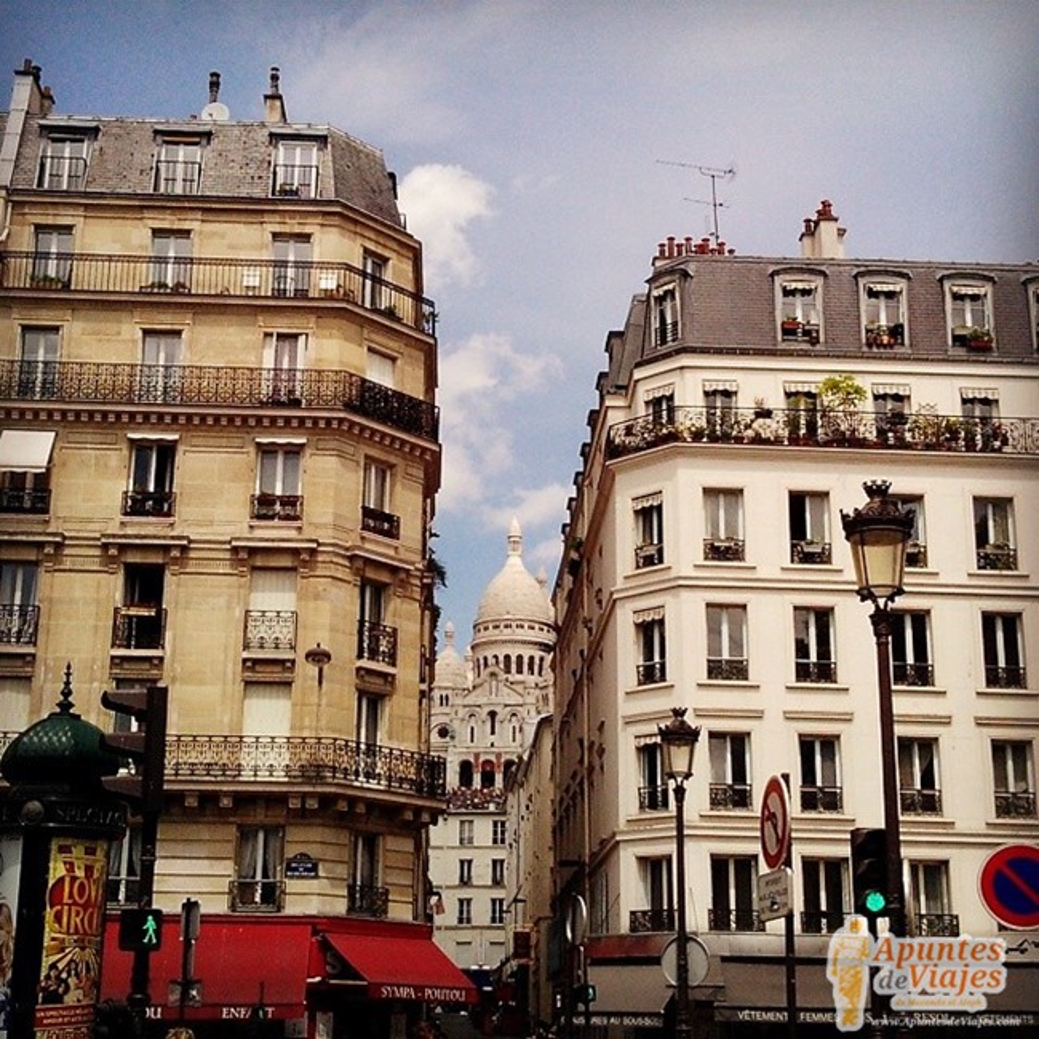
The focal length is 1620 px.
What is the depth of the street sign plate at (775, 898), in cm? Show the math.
Endpoints: (775, 869), (775, 920)
True span: about 36.0 cm
Apparent span = 920 - 869 = 51 px
Depth = focal length * true span / apparent span = 1620 * 36.0 / 51 = 1143.5 cm
